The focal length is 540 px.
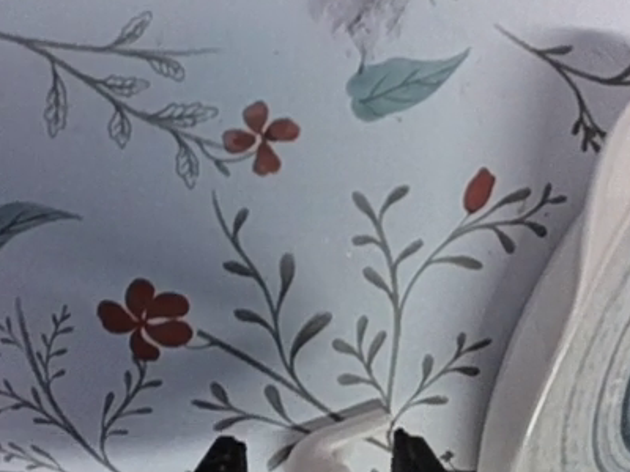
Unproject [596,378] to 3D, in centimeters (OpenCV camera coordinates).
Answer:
(8.1, 4.3, 13.9)

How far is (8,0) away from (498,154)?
0.380 feet

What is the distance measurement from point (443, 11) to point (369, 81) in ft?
0.082

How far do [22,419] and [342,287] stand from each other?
8.2cm

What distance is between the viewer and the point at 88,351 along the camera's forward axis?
0.110 m

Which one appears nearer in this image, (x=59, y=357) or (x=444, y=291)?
(x=59, y=357)

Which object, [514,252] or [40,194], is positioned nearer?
[40,194]

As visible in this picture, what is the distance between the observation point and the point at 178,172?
10.6 cm

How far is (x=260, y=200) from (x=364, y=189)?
2.3cm

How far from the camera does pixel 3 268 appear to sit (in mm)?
101

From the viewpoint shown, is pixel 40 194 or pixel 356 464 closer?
pixel 40 194

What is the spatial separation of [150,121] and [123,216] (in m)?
0.020

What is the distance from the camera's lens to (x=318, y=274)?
4.70 inches

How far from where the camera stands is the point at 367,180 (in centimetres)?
11.7

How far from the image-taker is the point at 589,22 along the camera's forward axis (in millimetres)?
124

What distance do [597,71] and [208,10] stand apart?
103 mm

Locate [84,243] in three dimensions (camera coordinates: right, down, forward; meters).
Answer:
(-0.048, 0.002, 0.104)

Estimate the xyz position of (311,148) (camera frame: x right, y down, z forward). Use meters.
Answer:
(-0.001, -0.018, 0.112)

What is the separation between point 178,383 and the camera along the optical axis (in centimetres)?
11.7

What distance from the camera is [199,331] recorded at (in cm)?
11.5

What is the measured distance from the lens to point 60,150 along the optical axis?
99 mm
